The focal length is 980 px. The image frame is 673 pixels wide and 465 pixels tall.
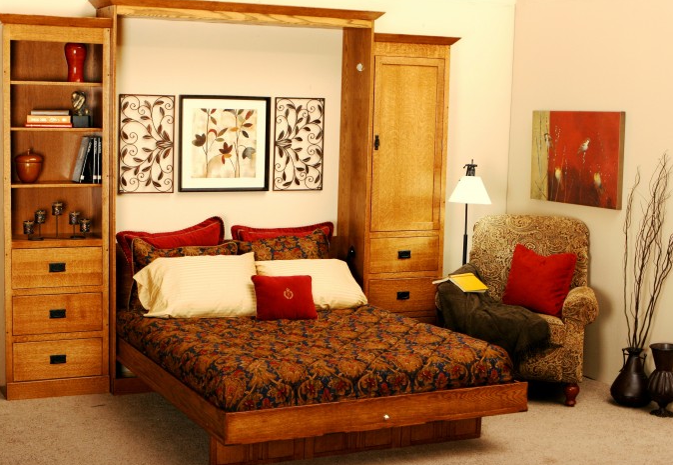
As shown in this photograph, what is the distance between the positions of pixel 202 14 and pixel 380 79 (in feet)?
3.85

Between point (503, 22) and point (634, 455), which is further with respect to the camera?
point (503, 22)

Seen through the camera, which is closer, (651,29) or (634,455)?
(634,455)

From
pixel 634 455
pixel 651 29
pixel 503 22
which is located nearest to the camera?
pixel 634 455

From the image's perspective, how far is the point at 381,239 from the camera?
600 cm

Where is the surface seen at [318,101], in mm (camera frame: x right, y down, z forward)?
(-115, -813, 6100)

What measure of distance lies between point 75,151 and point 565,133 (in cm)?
297

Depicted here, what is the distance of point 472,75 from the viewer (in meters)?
6.53

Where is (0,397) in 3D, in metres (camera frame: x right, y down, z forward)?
(-1.82, 0.89, 5.30)

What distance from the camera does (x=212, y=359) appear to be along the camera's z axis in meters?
4.28

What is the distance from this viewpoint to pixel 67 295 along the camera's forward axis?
5311mm

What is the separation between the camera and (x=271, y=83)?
5984mm

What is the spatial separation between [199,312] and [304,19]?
176 cm

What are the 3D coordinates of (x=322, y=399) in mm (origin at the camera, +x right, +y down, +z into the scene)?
(-61, 707, 4164)

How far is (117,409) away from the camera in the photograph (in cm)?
515

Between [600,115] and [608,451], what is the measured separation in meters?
2.11

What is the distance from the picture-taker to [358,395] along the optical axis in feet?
13.9

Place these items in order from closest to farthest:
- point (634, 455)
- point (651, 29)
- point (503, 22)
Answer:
point (634, 455) < point (651, 29) < point (503, 22)

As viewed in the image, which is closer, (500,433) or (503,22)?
(500,433)

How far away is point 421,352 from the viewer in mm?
4500

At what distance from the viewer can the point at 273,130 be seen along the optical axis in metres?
6.02

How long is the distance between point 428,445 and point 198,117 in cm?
241

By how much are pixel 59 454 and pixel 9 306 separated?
109 centimetres
